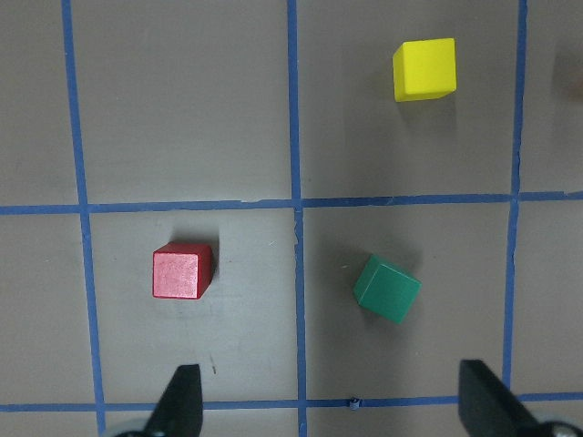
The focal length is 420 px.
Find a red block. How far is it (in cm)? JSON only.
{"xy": [183, 272], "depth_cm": 42.9}
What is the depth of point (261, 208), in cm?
47.2
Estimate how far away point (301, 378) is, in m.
0.497
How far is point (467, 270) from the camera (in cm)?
47.9
